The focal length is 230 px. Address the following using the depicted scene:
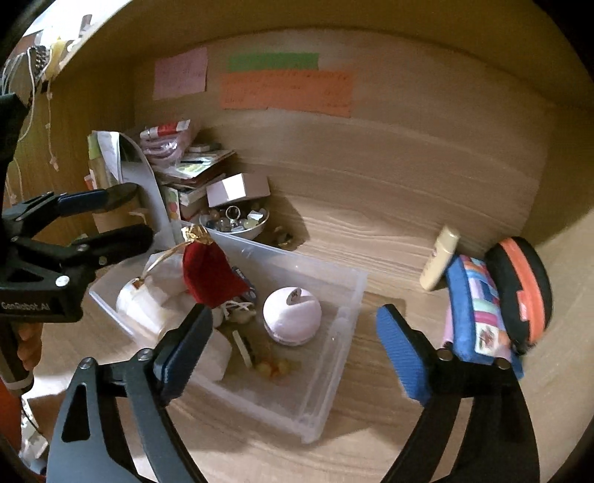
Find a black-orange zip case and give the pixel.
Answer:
(520, 289)

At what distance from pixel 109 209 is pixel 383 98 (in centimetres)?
40.2

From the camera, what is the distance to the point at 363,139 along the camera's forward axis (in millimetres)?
273

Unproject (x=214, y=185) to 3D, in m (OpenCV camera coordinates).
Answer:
(-0.116, -0.090, 0.315)

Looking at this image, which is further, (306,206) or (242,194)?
(306,206)

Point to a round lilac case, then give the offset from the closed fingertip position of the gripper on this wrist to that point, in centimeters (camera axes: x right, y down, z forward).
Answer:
(291, 316), offset (-0.3, 3.1, 8.6)

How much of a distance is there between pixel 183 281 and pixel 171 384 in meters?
0.138

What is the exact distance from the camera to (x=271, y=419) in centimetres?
11.0

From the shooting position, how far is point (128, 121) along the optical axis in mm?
357

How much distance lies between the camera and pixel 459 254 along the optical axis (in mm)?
271

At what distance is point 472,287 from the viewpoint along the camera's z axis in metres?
0.216

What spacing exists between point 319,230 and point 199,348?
1.007 ft

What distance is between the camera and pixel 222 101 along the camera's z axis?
0.305 m

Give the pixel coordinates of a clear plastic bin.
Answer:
[349,297]

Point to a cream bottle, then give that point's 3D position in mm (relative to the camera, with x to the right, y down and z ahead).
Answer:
(439, 260), at (201, 18, 269)

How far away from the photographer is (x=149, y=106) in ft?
1.128

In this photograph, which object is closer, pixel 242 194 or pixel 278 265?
pixel 278 265

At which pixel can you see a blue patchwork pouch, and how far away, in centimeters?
(475, 316), 18.6 centimeters

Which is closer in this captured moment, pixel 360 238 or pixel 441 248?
pixel 441 248

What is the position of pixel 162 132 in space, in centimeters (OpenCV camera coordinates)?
(-21.2, -18.5, 29.1)

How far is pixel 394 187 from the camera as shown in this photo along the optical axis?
29.2 cm

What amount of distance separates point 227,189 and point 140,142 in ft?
0.645
